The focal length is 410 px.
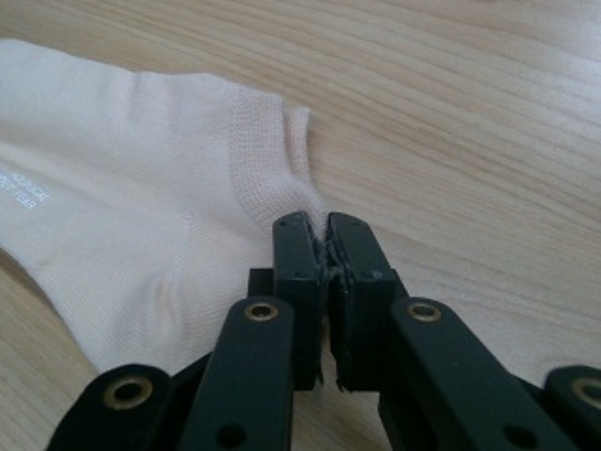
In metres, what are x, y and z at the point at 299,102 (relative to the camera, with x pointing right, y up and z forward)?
(0.000, 0.045, 0.150)

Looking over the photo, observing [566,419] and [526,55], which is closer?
[566,419]

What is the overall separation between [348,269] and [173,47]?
14.1 centimetres

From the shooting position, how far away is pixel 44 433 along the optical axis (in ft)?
0.34

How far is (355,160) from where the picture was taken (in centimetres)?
13.5

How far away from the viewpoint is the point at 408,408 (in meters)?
0.07

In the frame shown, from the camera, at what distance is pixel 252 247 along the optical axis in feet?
0.34

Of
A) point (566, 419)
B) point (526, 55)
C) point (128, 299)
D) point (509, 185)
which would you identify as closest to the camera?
point (566, 419)

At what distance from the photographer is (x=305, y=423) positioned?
0.10m

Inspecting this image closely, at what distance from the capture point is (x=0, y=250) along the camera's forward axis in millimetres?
123

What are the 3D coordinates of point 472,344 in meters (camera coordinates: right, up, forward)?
(0.026, -0.018, 0.063)

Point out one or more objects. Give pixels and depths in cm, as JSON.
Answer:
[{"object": "sock", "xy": [113, 217], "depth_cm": 11.9}]

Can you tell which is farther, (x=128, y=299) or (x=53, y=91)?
(x=53, y=91)

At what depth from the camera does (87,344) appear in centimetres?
9.5

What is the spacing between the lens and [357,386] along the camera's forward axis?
7.8 centimetres

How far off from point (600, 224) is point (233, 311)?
0.11m

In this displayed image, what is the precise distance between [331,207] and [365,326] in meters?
0.05

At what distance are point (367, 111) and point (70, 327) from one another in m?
0.11
